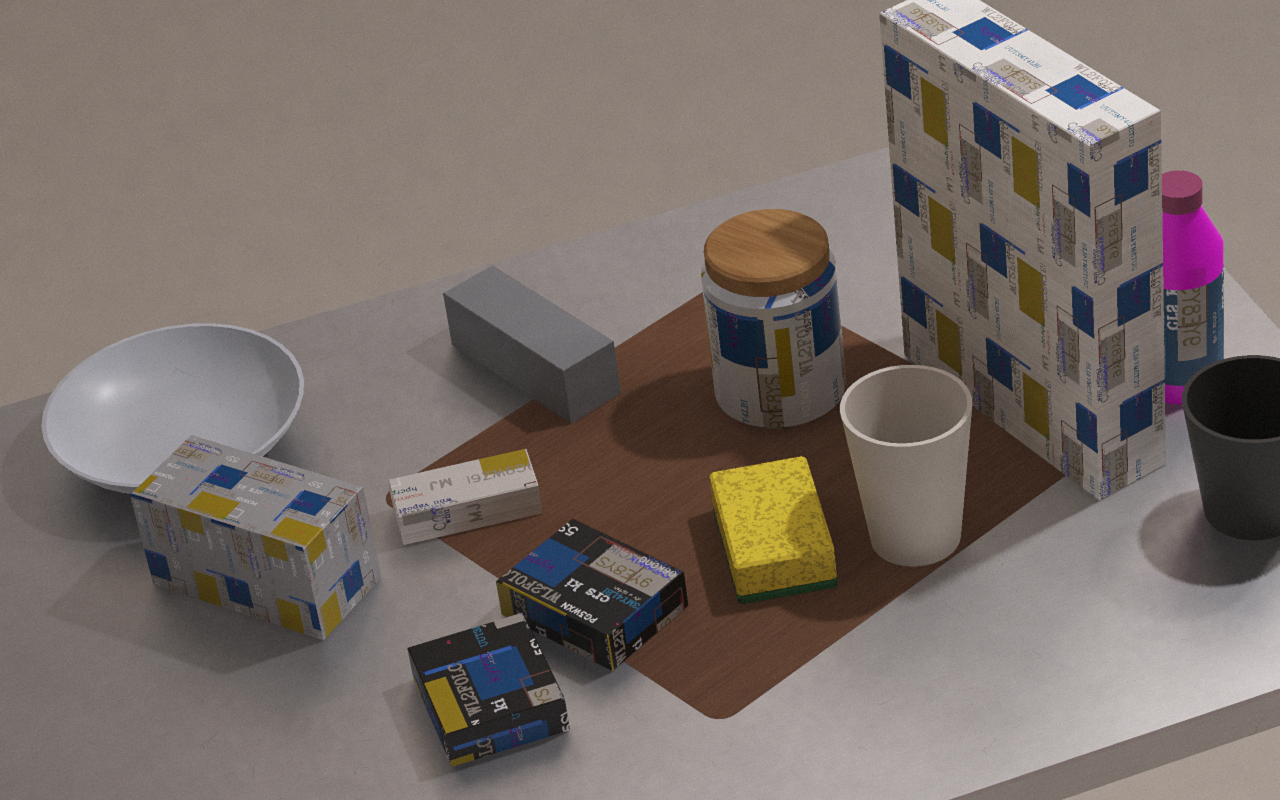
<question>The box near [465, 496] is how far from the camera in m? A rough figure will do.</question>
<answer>2.1 meters</answer>
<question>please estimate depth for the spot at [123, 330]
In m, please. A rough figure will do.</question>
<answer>3.7 meters</answer>
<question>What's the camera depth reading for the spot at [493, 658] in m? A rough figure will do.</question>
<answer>2.0 meters</answer>
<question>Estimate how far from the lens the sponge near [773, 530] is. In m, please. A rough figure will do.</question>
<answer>2.1 meters</answer>
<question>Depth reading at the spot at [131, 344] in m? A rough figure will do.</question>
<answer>2.3 meters</answer>
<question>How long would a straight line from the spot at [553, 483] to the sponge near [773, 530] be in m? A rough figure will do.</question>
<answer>0.2 meters</answer>
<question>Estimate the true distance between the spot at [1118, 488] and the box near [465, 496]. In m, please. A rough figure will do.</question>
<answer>0.4 meters</answer>
